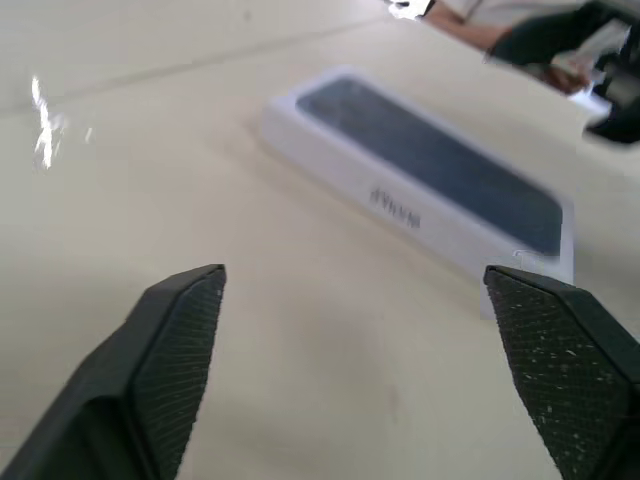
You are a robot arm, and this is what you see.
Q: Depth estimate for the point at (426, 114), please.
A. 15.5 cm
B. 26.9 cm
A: B. 26.9 cm
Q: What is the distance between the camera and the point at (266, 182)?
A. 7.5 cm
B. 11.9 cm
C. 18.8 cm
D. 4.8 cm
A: C. 18.8 cm
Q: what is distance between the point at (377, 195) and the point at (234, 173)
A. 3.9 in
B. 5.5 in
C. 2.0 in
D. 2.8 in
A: D. 2.8 in
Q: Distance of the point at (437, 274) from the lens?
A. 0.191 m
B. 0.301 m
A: A. 0.191 m
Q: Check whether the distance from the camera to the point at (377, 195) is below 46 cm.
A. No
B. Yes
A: B. Yes
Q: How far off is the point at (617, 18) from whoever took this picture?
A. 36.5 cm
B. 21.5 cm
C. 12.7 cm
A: B. 21.5 cm
